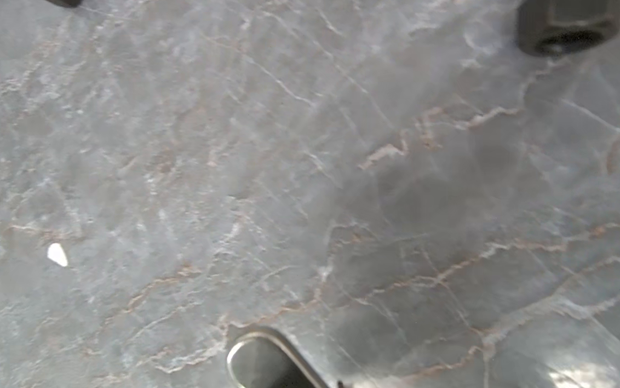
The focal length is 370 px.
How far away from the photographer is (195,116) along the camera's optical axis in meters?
0.147

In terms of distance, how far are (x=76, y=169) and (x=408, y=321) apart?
0.506 ft

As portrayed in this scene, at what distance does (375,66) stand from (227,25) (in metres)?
0.060

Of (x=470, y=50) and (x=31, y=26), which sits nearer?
(x=470, y=50)

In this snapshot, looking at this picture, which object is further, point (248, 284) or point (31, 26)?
point (31, 26)

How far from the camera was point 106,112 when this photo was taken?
0.162 meters

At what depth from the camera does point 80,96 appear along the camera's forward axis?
167 millimetres

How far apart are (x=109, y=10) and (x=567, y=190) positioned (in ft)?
0.603

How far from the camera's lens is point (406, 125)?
121 millimetres

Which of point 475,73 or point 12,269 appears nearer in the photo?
point 475,73

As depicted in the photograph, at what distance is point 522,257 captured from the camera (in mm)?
111

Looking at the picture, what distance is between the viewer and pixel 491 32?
11.3 centimetres

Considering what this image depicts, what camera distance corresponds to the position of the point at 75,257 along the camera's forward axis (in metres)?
0.168

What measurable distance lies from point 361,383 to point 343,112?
0.087 meters

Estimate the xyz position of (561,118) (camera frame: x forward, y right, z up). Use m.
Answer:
(0.108, 0.072, 0.020)

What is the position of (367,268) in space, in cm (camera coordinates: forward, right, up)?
(12.5, 2.0, -2.4)

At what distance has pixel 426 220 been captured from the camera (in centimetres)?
11.9

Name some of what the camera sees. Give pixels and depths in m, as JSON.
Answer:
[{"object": "small shiny silver winged fastener", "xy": [264, 367], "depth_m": 0.084}]
